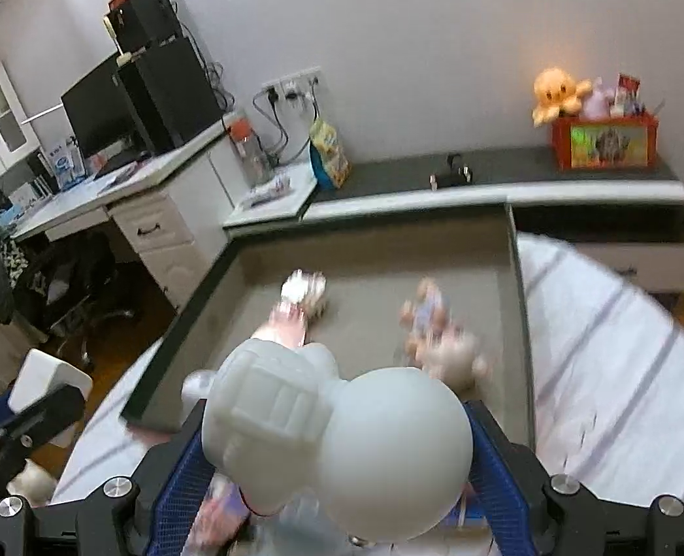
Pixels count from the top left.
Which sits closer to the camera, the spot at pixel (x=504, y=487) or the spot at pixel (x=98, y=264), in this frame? The spot at pixel (x=504, y=487).
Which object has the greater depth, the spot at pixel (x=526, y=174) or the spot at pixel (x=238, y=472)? The spot at pixel (x=526, y=174).
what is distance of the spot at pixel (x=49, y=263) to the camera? Around 1552 millimetres.
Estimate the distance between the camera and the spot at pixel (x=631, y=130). Around 855 millimetres.
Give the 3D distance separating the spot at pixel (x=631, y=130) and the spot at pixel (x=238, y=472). Around 1225 millimetres.
